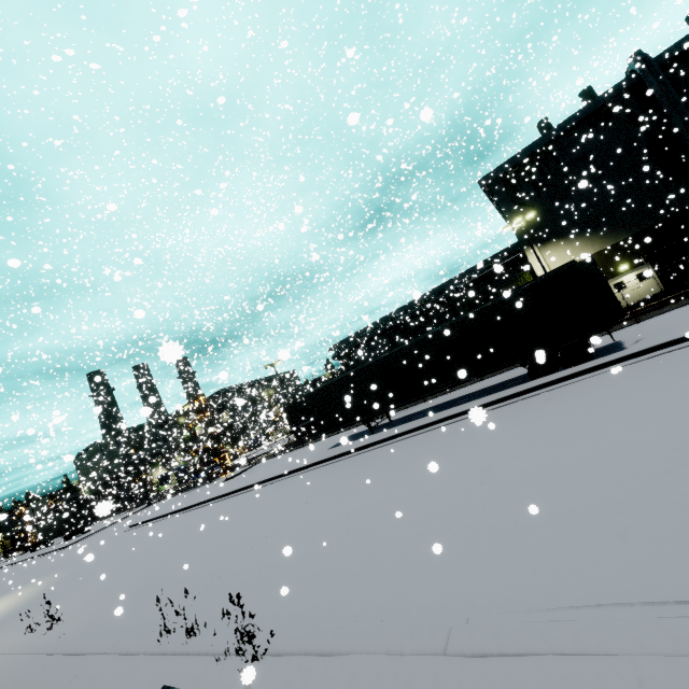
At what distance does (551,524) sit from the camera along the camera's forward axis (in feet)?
15.7

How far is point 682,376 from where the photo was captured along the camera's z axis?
26.8 feet

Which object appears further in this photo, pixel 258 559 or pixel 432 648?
pixel 258 559

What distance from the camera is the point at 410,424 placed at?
1658 centimetres

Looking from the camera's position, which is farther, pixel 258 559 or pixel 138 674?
pixel 258 559

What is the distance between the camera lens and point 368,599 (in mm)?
4934

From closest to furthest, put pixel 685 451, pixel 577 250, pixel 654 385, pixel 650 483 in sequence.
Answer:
pixel 650 483, pixel 685 451, pixel 654 385, pixel 577 250

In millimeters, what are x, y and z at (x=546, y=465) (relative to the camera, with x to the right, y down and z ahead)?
(3896, 2337, 6648)

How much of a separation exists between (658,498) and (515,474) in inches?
105

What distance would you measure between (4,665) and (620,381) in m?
17.2

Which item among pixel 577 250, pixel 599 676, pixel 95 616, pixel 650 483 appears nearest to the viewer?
pixel 599 676

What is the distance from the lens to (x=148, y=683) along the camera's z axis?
15.7 feet

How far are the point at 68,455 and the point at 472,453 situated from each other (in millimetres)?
9021

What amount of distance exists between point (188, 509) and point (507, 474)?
2287 centimetres

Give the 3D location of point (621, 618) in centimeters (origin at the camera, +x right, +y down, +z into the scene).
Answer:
(219, 216, 272)

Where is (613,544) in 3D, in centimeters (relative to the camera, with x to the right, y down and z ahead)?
(308, 229, 395)

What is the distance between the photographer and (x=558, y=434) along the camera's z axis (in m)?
7.96

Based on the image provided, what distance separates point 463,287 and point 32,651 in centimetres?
4336

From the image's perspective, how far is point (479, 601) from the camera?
3980 millimetres

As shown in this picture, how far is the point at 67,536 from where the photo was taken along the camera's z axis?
47.2 m

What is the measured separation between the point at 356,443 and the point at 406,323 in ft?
106

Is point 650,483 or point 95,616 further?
point 95,616

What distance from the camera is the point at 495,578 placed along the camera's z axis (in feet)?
13.8
